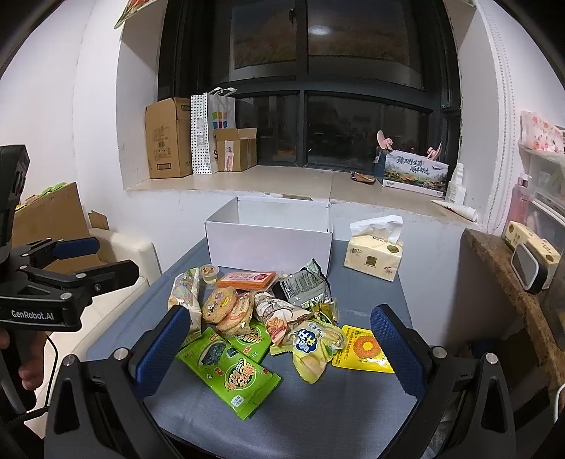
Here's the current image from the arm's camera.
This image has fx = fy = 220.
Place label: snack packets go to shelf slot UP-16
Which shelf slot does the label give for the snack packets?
Slot UP-16
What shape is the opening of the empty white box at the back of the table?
Rectangular
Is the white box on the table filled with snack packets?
No, the white box looks empty.
Which is further into the scene, the spot at (162,353) or the yellow sunflower pouch at pixel (364,348)?
the yellow sunflower pouch at pixel (364,348)
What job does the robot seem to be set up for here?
Packing snacks into a box
Which is more close to camera, the spot at (438,210) or the yellow puffed bag at pixel (314,348)?
the yellow puffed bag at pixel (314,348)
